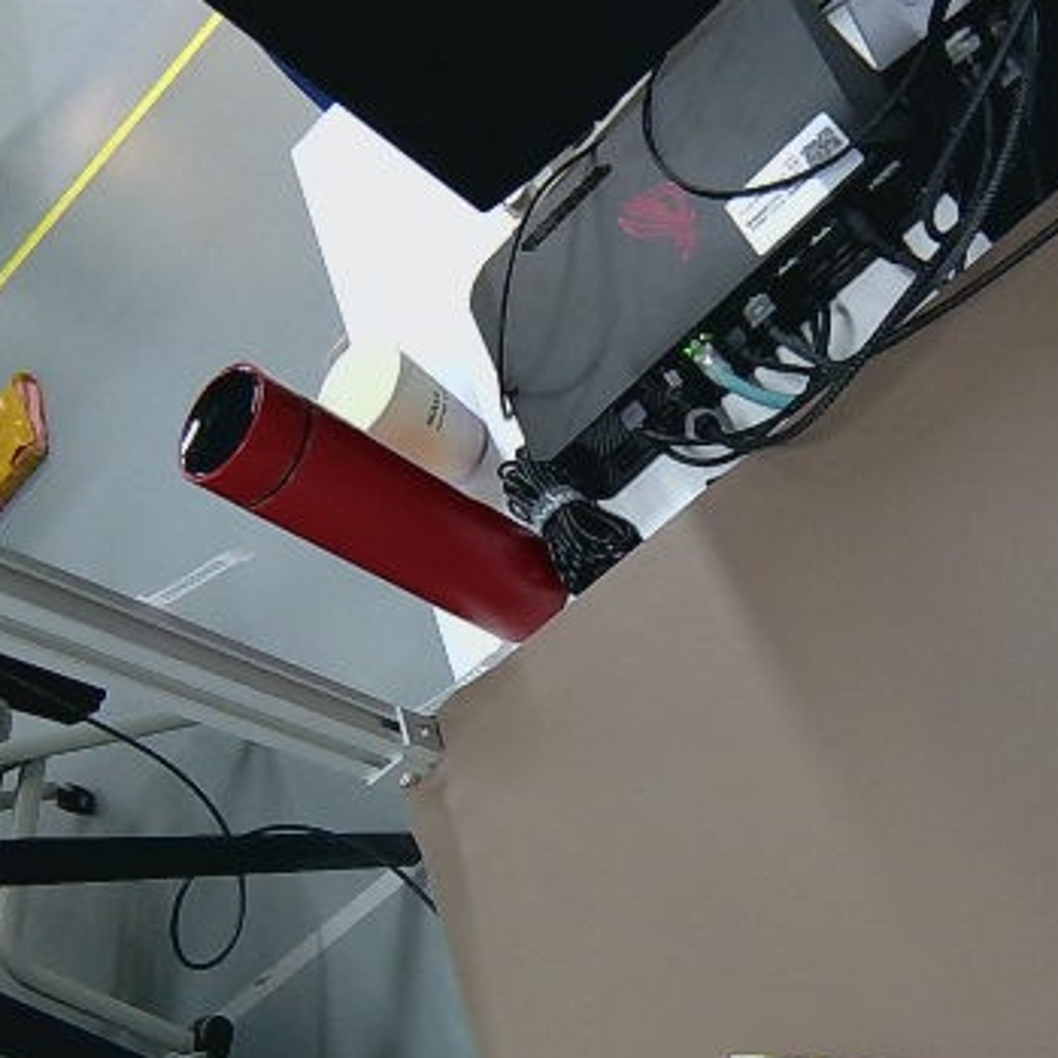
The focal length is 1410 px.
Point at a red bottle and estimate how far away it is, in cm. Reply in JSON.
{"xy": [362, 489], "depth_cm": 70.9}
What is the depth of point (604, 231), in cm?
80.7
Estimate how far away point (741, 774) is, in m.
0.61
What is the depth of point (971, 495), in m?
0.59
